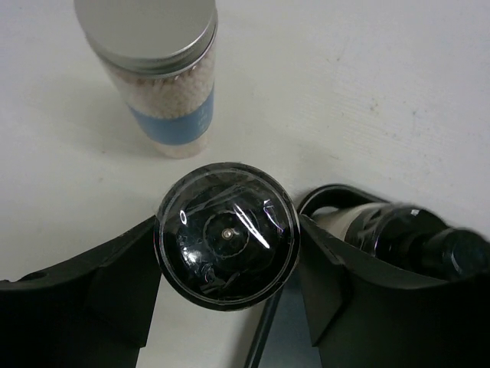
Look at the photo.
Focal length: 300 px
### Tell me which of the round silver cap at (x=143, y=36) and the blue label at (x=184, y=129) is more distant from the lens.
The blue label.

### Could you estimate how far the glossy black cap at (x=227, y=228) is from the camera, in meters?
~0.13 m.

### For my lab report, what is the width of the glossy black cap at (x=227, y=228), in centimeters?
~6 cm.

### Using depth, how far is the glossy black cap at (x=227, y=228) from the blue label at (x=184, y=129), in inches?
~4 in.

